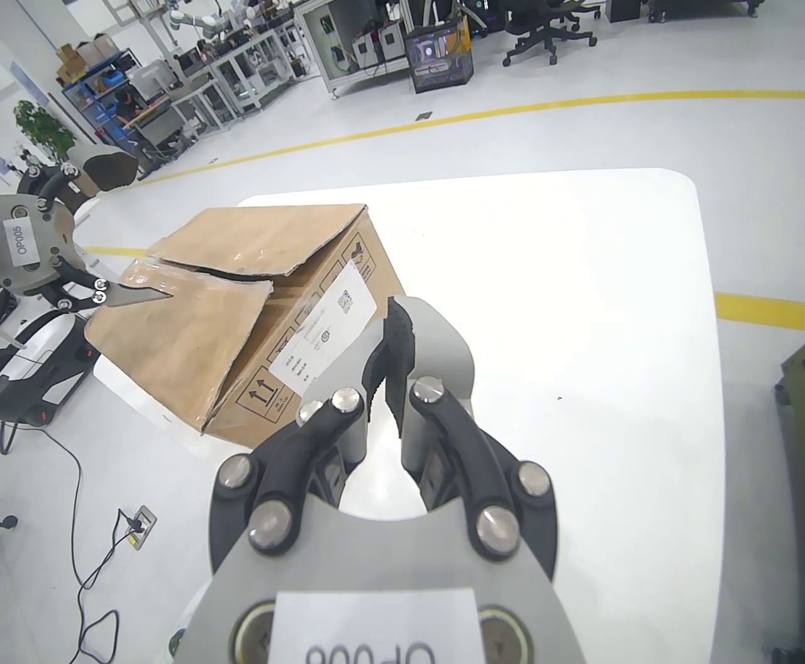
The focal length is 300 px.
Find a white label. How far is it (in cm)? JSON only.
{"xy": [339, 317], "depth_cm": 29.8}
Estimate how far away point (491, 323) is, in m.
0.363
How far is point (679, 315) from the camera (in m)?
0.290
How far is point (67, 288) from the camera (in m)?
0.233
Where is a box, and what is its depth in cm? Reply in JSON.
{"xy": [255, 282], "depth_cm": 25.8}
